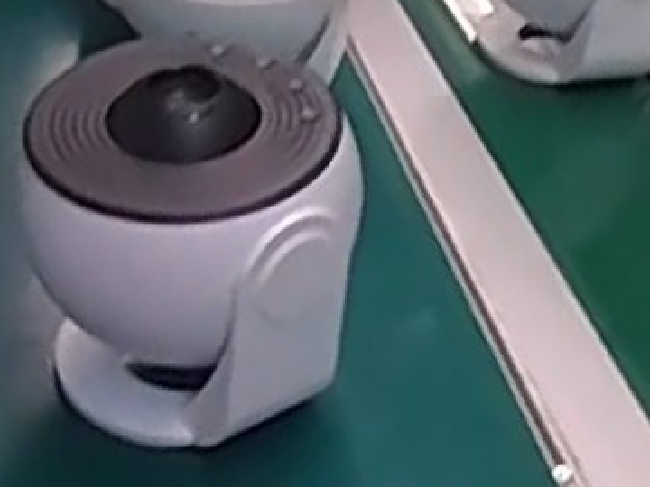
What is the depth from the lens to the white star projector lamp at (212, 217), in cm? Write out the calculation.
Edge pixels: (184, 39), (184, 448)
True size parallel to the image plane ≈ 14.2 cm
Size in pixels = 448 - 39 = 409 px
Focal length ≈ 1360 px
Depth = focal length * true size / size in pixels = 1360 * 14.2 / 409 = 47.2 cm
